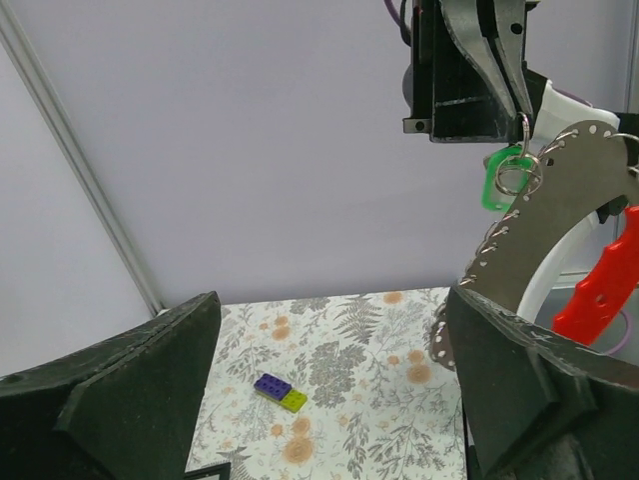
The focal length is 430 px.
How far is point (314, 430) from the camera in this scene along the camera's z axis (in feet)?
2.098

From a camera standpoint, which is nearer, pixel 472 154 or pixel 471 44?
pixel 471 44

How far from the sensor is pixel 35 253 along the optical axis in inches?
31.96

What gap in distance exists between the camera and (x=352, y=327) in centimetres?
82.4

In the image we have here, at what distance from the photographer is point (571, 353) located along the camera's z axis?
0.087 m

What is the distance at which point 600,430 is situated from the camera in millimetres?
59

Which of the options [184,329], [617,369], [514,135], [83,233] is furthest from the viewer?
[83,233]

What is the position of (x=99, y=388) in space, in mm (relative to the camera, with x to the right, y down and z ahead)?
(-38, 26, 75)

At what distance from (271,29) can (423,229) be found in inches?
17.70

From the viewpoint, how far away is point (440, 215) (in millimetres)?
812

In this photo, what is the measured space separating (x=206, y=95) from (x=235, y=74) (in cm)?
7.2

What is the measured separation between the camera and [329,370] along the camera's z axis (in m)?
0.741

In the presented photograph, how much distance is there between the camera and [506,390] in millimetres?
92

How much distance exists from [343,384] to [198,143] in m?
0.528

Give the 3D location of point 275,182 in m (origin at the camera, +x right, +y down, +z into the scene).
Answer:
(-0.087, -0.113, 0.853)

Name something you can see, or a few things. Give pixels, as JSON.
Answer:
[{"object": "green key", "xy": [489, 189]}, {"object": "keyring", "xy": [514, 175]}]

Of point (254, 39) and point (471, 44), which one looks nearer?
point (471, 44)

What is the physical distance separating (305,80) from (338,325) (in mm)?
456
